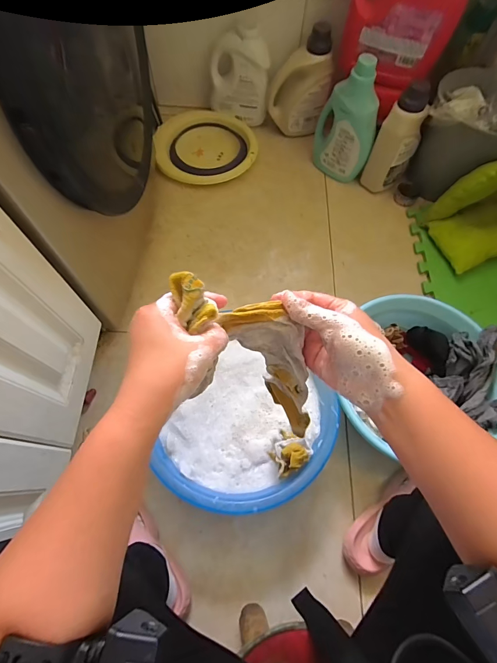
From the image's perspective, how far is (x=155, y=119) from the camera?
106.0cm

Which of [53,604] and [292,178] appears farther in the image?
[292,178]

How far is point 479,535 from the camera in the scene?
22.3 centimetres

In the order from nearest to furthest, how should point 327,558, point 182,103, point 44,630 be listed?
1. point 44,630
2. point 327,558
3. point 182,103

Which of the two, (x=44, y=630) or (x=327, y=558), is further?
(x=327, y=558)

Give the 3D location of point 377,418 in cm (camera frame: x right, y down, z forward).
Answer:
(10.7, 7.2, 27.6)

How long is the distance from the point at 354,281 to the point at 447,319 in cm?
25.1

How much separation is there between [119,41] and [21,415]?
740 millimetres

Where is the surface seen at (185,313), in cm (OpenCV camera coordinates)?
(-5.0, -1.5, 26.4)

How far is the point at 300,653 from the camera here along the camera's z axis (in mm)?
428

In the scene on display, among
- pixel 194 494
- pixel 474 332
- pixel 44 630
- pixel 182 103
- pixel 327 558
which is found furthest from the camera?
pixel 182 103

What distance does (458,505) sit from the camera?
9.15 inches

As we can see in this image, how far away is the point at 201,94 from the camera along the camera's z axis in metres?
1.125

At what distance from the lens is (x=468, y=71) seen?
88.4cm

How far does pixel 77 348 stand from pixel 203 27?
105.0 centimetres

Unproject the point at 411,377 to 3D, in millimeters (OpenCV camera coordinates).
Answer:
(128, 36, 262)

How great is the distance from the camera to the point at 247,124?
1.070 metres

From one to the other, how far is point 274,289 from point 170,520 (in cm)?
56.8

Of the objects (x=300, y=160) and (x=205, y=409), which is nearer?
(x=205, y=409)

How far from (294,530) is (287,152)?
1.032 meters

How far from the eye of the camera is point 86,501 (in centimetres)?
20.5

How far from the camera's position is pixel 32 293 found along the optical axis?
0.457 metres

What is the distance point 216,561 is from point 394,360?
21.92 inches
